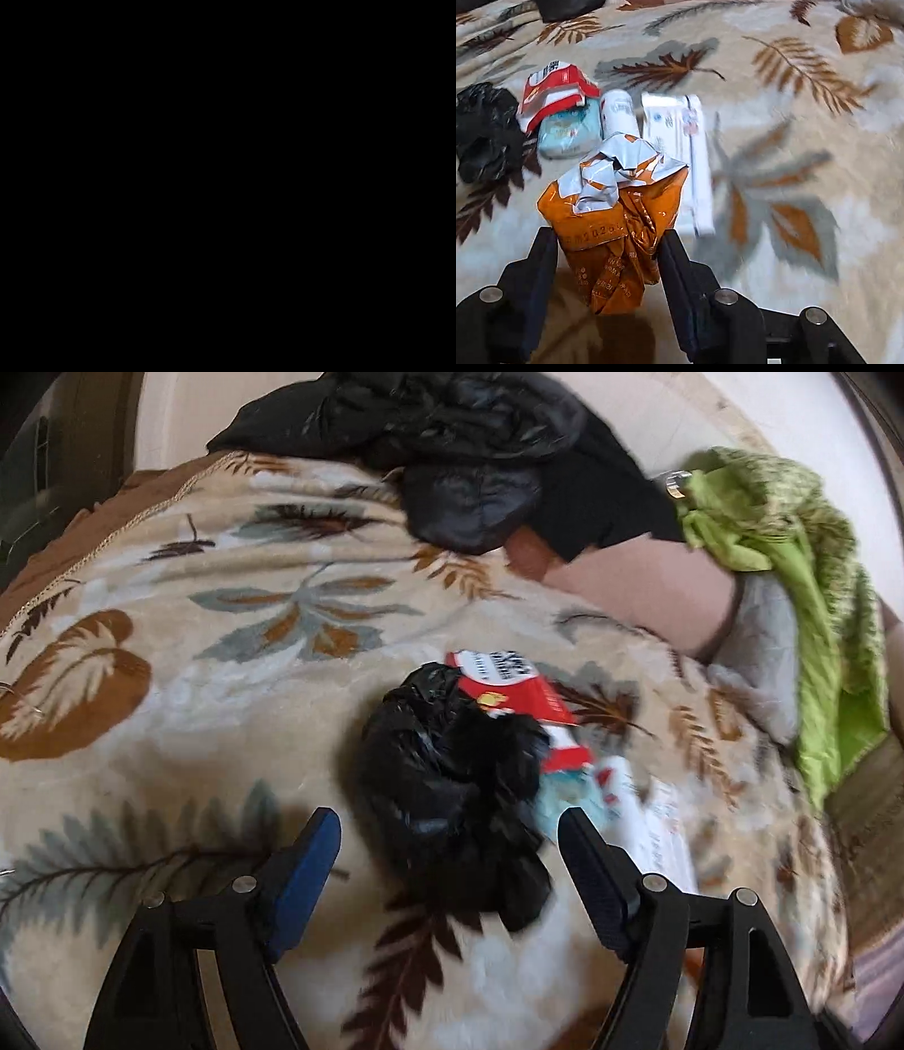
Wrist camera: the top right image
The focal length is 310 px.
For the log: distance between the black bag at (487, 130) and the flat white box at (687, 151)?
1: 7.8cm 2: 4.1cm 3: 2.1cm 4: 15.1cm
4: 15.1cm
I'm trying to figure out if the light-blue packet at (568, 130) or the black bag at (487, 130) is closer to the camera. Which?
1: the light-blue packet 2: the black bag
2: the black bag
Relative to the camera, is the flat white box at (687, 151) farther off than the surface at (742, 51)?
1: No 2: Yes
1: No
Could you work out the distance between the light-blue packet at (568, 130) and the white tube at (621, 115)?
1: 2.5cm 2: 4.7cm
2: 4.7cm
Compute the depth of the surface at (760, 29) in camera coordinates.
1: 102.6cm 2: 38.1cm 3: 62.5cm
2: 38.1cm
